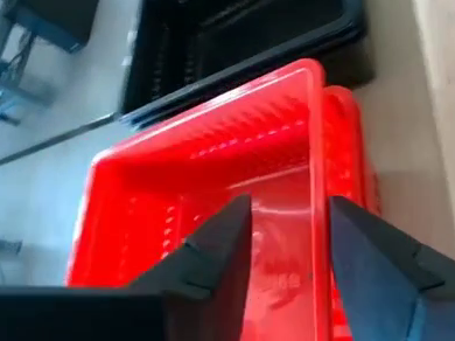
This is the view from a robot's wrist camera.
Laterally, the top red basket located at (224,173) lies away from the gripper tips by 3.1 cm to the left.
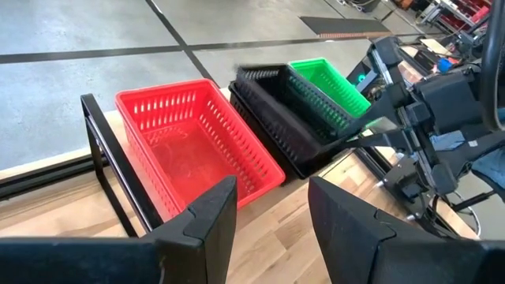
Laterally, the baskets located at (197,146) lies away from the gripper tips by 8.2 cm to the left.
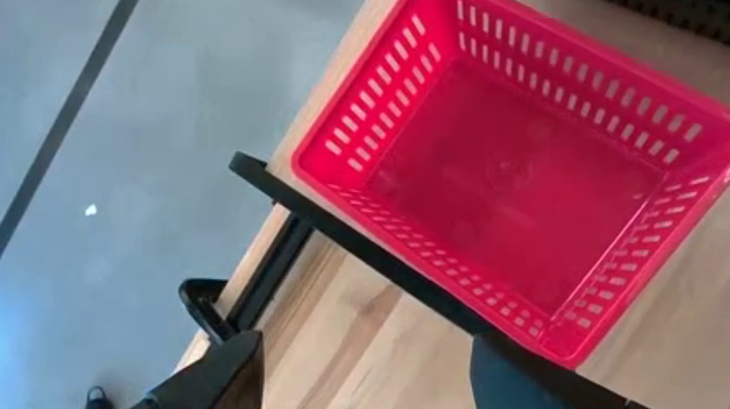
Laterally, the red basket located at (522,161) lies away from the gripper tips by 8.7 cm to the right.
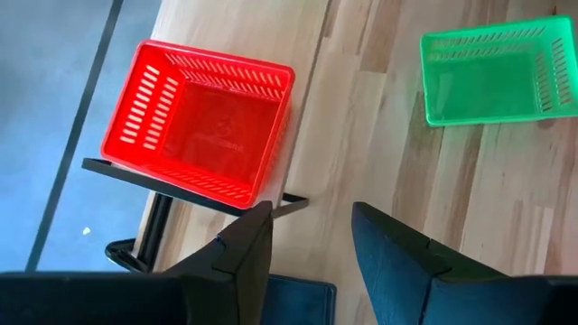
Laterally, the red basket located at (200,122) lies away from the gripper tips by 10.4 cm to the left.
